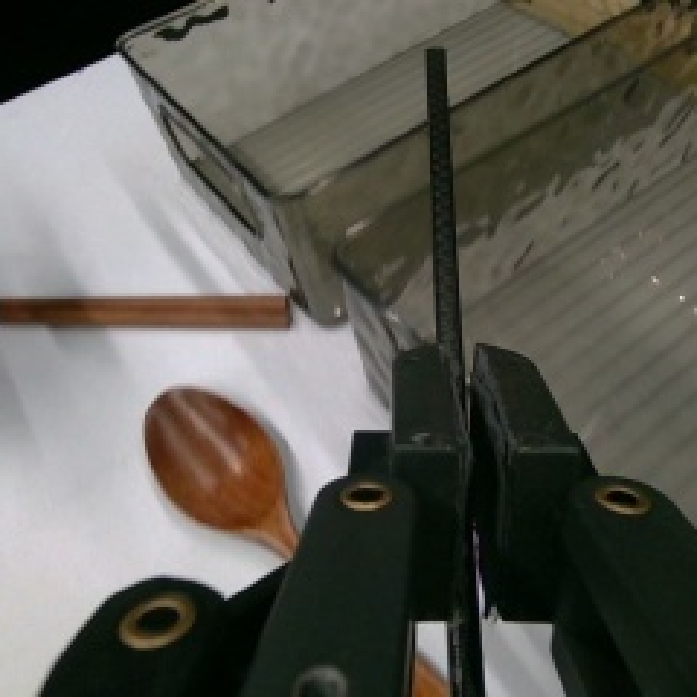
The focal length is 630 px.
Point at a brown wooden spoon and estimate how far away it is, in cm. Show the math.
Location: (213, 454)
Opposite edges: (200, 521), (252, 417)
Apparent size = √((252 - 200)² + (521 - 417)²) = 116 px
Real size ≈ 4.1 cm
Distance = focal length × real size / apparent size = 630 × 4.1 / 116 = 22.3 cm
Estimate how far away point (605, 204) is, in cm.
29.1
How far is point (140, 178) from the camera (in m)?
0.354
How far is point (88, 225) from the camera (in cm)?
33.6
